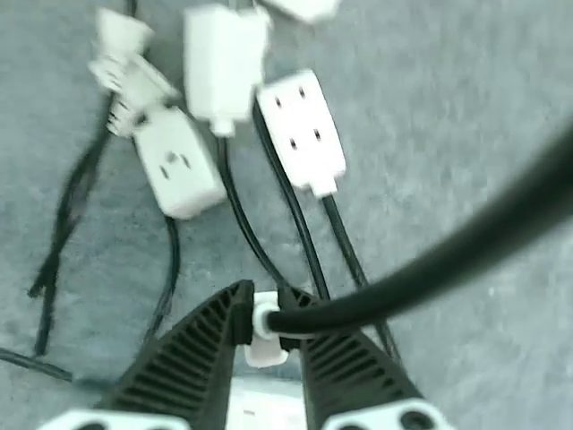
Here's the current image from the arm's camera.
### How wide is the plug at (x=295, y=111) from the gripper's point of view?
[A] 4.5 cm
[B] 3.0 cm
[B] 3.0 cm

